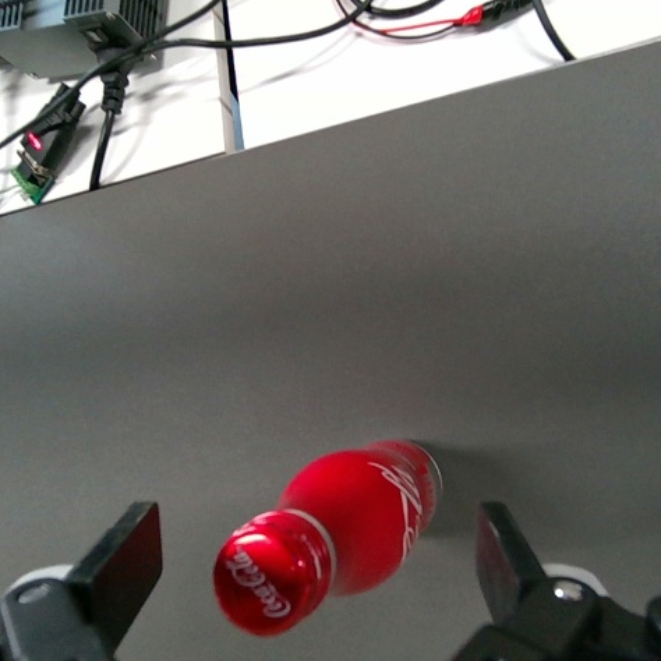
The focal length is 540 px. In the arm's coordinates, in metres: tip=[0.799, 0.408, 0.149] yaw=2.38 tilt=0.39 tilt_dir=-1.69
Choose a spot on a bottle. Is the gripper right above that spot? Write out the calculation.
Bottle: at (340, 533)
Going straight down, the gripper lands at: (312, 511)
Gap right in the image ≈ 0.008 m
Gap up in the image ≈ -0.007 m
Image right, in the arm's axes = (cos(yaw), sin(yaw)) = (cos(2.38), sin(2.38)) = (-0.724, 0.690)
Image up, in the arm's axes = (-sin(yaw), cos(yaw)) = (-0.690, -0.724)
Move = gap right * image right + gap up * image up = 0.008 * (-0.724, 0.690) + (-0.007) * (-0.690, -0.724) = (-0.001, 0.011) m
New position = tip + move = (0.799, 0.408) + (-0.001, 0.011) = (0.798, 0.419) m
Length of the move = sqrt((-0.001)^2 + 0.011^2) = 0.011 m
Lined up (within 0.02 m)? 0.011 < 0.02, so yes
